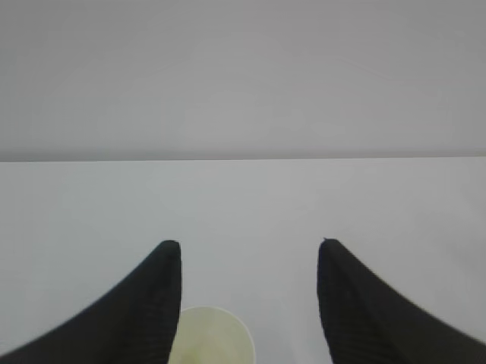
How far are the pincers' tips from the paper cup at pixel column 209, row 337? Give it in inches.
7.1

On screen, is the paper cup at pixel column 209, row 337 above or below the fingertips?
below

